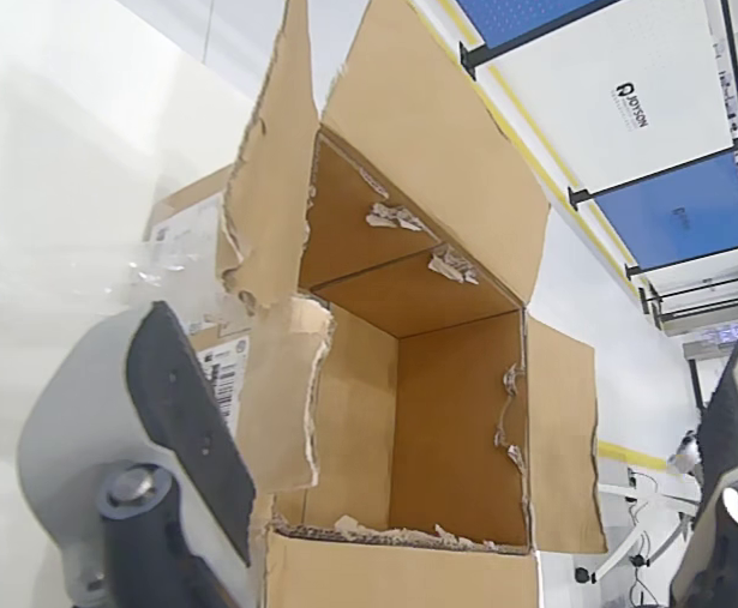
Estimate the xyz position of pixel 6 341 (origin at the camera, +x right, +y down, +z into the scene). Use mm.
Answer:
(-204, 21, 350)

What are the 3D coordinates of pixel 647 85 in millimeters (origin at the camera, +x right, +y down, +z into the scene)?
(1384, -1103, 2712)

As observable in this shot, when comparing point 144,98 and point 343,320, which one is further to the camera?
point 343,320

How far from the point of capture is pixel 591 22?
2444 millimetres

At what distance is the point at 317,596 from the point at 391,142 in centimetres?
27.8

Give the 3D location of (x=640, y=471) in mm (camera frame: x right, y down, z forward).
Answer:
(1830, 1142, 3634)

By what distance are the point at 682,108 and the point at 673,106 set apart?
2.03 inches

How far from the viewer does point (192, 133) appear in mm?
494

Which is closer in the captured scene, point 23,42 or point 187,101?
point 23,42

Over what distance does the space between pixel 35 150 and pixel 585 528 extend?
541 mm

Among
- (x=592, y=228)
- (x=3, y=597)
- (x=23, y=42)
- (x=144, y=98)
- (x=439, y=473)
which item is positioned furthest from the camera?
(x=592, y=228)

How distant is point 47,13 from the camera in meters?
0.416

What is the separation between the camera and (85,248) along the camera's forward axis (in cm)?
39.9

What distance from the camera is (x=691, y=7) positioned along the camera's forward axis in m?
2.294

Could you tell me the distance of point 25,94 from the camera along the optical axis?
0.392 m

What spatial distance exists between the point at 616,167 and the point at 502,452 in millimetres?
3268

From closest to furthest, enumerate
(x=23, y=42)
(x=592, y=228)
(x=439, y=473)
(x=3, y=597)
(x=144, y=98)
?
(x=3, y=597) → (x=23, y=42) → (x=144, y=98) → (x=439, y=473) → (x=592, y=228)

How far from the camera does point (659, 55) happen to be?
254.0cm

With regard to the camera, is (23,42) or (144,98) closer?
(23,42)

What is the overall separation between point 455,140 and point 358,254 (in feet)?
0.391

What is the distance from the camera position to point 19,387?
34.9 centimetres

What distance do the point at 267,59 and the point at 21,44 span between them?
1.309 metres

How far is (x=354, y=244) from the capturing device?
0.457 m
